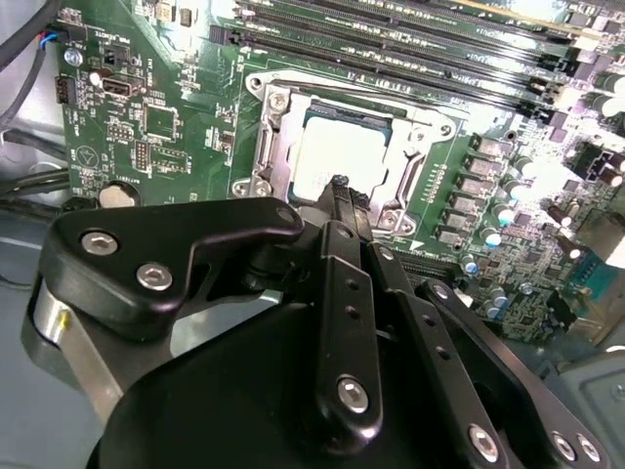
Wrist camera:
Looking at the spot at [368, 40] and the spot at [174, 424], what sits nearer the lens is the spot at [174, 424].
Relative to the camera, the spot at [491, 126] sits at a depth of 18.6 centimetres.
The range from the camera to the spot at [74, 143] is 20.5 centimetres.
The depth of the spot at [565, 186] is 19.7 centimetres.
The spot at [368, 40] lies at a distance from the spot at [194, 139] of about 9.7 centimetres.
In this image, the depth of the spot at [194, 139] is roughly 19.9 centimetres.
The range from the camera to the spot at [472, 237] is 21.6 centimetres.
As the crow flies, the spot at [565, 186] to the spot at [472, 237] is 5.2 centimetres.
